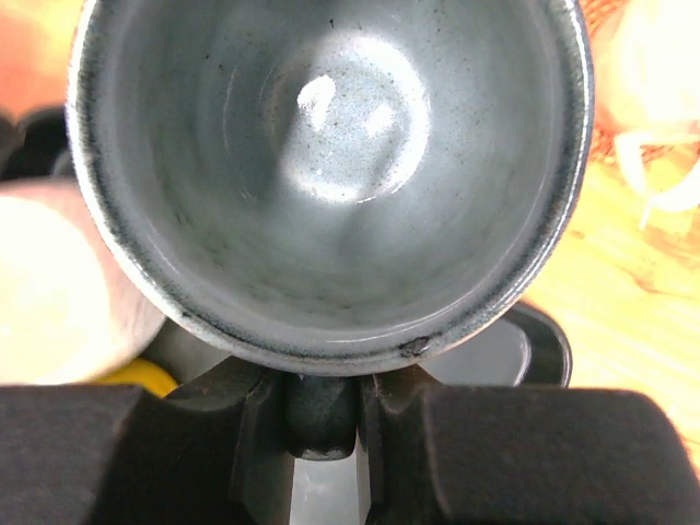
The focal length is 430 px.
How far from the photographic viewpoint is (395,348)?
8.0cm

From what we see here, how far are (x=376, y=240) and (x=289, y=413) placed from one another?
6.3cm

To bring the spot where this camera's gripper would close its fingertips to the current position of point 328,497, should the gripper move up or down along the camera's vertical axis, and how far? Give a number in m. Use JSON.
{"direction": "down", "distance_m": 0.131}

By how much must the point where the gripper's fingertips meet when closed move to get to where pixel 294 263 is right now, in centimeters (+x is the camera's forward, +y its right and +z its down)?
(-3.9, -0.7, -1.9)

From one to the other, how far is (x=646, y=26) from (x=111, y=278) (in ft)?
0.864

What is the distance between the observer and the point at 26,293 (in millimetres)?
171

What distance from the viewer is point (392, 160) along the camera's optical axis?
0.124m

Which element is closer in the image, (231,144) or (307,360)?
(307,360)

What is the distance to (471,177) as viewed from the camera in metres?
0.106

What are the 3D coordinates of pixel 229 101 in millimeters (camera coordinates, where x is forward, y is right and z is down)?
(110, -30, -41)

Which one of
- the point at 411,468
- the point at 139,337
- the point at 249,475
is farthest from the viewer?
the point at 139,337

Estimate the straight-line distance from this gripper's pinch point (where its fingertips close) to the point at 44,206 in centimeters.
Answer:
12.2

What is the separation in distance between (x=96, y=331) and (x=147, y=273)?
0.123 meters

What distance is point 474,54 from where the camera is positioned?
0.321 ft

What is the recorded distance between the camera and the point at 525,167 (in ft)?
0.288

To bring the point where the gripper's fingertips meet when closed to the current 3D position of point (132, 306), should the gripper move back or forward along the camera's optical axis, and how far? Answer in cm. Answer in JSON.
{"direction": "forward", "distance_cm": 3.4}

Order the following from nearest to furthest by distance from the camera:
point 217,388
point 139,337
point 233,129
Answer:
point 217,388
point 233,129
point 139,337

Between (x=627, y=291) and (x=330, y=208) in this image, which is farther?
(x=627, y=291)

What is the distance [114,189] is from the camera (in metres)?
0.076

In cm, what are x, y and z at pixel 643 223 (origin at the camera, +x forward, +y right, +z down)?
(27.3, 19.2, -2.3)

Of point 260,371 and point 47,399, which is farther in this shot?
point 260,371

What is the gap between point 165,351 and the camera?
25.3 cm

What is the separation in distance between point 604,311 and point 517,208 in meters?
0.239

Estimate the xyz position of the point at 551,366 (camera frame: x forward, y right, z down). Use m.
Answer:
(0.263, 0.127, 0.067)

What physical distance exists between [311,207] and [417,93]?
0.043 m

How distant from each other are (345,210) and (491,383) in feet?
0.665

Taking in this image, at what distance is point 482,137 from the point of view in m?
0.104
